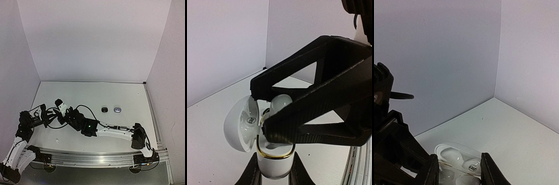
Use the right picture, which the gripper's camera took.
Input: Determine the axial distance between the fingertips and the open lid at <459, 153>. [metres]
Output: 0.014
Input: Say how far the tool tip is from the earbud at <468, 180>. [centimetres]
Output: 2.5
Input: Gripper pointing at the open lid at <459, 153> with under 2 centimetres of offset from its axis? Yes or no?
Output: yes
